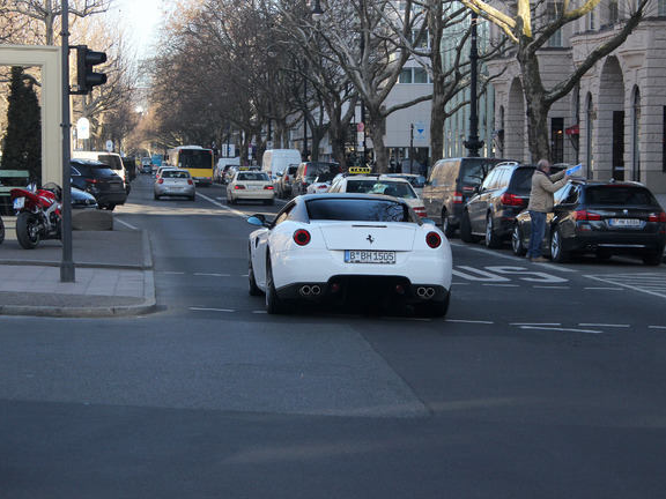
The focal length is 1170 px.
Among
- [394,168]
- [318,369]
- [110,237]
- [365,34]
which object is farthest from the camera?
[394,168]

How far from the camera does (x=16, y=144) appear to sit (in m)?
24.2

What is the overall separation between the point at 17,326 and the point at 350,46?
4563cm

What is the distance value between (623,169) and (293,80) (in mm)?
20581

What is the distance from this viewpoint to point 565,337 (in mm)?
10997

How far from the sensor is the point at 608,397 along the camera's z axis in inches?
314

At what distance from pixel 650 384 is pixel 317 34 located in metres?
44.0

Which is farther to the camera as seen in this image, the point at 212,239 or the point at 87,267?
the point at 212,239

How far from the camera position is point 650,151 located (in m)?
45.0

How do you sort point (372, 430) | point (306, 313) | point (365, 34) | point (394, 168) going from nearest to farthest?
point (372, 430), point (306, 313), point (365, 34), point (394, 168)

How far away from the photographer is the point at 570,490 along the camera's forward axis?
5.55m

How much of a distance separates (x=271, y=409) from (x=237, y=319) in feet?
15.2

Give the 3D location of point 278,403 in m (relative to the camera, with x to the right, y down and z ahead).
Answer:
(-0.36, 1.00, 7.59)

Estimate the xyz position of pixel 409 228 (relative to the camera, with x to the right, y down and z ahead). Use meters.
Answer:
(0.78, -0.22, 11.85)

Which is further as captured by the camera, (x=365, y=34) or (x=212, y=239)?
(x=365, y=34)

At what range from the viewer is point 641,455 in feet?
20.6

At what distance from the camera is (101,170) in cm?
3938

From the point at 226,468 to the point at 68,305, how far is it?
667cm

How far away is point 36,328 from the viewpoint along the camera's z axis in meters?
11.0

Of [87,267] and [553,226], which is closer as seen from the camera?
[87,267]

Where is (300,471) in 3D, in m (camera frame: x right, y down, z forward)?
(-0.16, 1.11, 5.84)

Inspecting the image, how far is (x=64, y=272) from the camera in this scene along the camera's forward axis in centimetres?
1488

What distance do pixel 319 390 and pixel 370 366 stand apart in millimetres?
1086
